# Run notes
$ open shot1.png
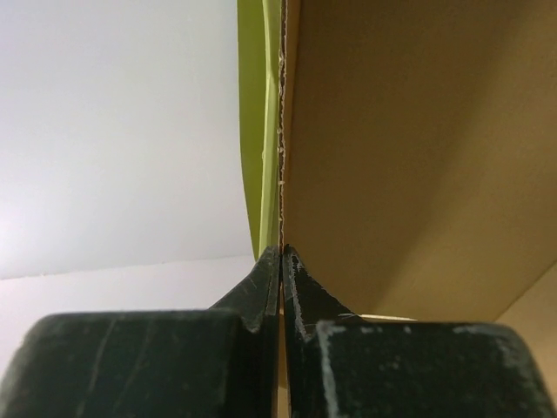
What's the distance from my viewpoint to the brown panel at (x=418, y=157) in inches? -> around 7.5 inches
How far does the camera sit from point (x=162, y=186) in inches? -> around 28.2 inches
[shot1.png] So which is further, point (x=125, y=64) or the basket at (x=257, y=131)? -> the basket at (x=257, y=131)
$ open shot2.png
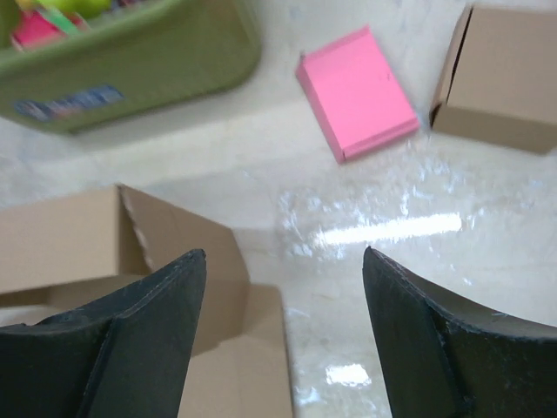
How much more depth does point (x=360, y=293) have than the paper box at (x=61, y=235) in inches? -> around 4.7 inches
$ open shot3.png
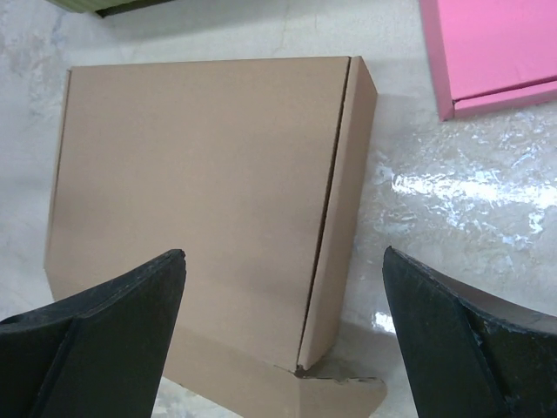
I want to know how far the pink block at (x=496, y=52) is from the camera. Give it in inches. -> around 7.4 inches
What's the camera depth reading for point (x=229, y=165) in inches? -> around 8.6 inches
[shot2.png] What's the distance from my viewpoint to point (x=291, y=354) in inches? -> around 13.9 inches
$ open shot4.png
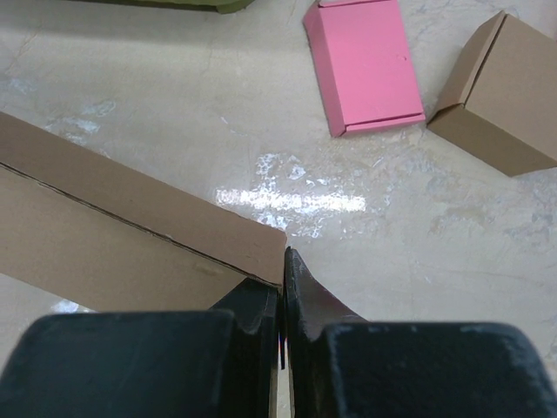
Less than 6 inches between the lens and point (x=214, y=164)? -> no
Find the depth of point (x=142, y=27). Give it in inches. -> around 13.1 inches
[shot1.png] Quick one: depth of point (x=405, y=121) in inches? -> around 6.8 inches
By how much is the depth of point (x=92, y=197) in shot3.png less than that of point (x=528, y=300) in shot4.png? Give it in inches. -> 3.0 inches
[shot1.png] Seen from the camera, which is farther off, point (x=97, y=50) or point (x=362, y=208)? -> point (x=97, y=50)
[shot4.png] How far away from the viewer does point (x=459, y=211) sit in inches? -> around 13.9 inches
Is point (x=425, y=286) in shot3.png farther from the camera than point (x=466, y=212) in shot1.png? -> no
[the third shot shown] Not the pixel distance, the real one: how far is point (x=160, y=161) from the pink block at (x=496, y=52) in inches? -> around 8.7 inches
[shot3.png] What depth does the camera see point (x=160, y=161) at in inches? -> around 9.7 inches
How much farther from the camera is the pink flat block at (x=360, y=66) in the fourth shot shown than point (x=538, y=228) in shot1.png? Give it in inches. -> 3.6 inches
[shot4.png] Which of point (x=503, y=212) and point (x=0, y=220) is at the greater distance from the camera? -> point (x=503, y=212)
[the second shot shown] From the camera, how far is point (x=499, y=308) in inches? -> around 12.4 inches
